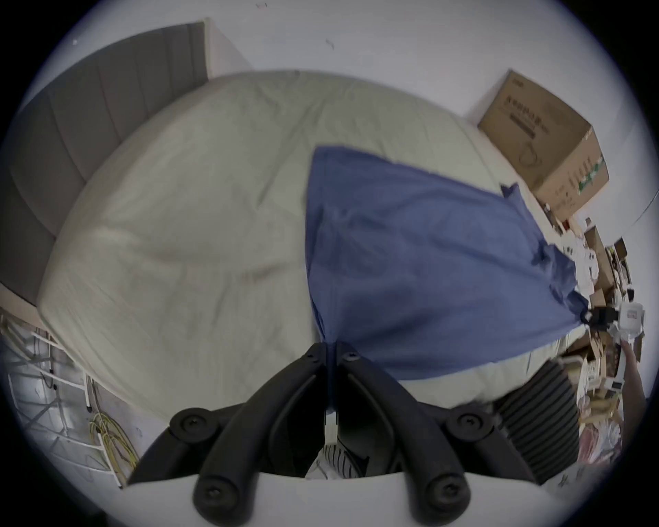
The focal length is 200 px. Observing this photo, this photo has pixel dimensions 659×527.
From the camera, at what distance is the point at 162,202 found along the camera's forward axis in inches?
7.42

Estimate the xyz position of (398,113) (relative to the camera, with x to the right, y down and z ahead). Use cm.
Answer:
(19.8, -43.4, 43.0)

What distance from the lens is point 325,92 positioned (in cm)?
42.9

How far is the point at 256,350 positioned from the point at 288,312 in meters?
0.042

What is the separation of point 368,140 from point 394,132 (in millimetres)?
104

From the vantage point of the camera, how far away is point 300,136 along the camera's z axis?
0.282 m

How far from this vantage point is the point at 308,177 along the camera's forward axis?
0.237 meters

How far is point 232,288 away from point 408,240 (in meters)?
0.193

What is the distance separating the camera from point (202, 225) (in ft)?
0.603

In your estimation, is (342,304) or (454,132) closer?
(342,304)

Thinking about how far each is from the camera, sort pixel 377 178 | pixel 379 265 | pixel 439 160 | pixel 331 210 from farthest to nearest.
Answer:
pixel 439 160
pixel 377 178
pixel 331 210
pixel 379 265

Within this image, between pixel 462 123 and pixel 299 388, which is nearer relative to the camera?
pixel 299 388

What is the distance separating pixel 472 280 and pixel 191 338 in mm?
310

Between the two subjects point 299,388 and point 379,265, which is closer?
point 299,388

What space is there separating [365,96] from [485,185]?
0.453 m

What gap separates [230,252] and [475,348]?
0.280 metres

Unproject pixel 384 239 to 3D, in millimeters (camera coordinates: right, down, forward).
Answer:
(60, -28, 209)

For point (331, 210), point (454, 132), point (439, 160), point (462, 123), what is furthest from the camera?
point (462, 123)

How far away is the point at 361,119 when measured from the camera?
35.5cm

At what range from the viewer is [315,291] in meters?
0.171

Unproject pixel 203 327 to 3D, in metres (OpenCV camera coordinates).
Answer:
(-0.110, 0.055, 0.141)

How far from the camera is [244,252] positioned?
17.8 cm

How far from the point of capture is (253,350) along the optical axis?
5.56 inches
